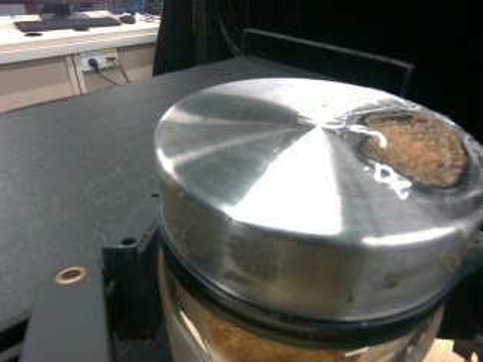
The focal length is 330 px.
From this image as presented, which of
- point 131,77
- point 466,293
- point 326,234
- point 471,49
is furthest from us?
point 131,77

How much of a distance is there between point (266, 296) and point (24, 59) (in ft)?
5.280

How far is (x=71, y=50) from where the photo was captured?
4.677 feet

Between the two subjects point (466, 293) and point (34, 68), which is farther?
point (34, 68)

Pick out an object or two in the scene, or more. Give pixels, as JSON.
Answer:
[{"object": "lid", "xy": [312, 187]}]

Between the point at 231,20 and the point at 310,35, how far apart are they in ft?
1.378

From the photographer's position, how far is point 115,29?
159.8 cm

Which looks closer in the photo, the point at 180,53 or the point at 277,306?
the point at 277,306

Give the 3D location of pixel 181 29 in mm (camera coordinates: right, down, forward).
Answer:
(-257, -657, 1426)

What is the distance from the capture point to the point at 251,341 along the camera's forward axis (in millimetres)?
61

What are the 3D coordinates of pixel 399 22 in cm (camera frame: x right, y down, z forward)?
(48.5, -48.9, 98.1)

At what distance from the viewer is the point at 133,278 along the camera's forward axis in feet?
0.241

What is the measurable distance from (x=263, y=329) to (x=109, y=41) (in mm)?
1719

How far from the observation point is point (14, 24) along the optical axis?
58.52 inches

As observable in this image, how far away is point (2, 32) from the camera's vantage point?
1.398m

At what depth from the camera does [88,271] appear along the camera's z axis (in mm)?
71

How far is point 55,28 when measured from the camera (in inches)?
59.48

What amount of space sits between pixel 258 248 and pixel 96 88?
1742mm
